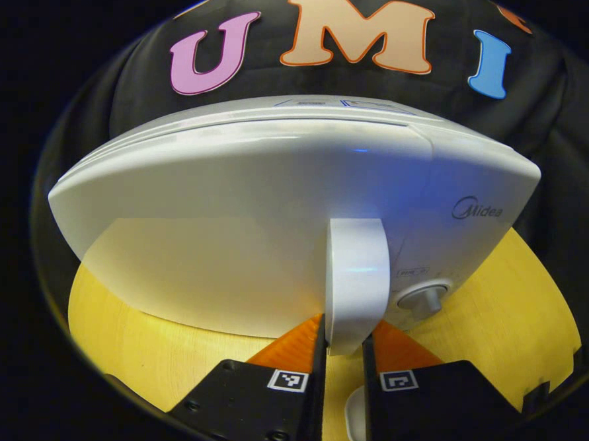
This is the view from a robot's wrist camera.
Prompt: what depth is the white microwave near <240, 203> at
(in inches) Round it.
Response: Roughly 3 inches

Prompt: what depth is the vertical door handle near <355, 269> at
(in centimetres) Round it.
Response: Roughly 6 centimetres

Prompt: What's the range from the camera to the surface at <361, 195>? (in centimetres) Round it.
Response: Roughly 7 centimetres

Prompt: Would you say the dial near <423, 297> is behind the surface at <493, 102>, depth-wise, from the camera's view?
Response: No

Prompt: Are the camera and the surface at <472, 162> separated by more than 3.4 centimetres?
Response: Yes

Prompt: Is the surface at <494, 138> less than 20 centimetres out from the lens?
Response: No

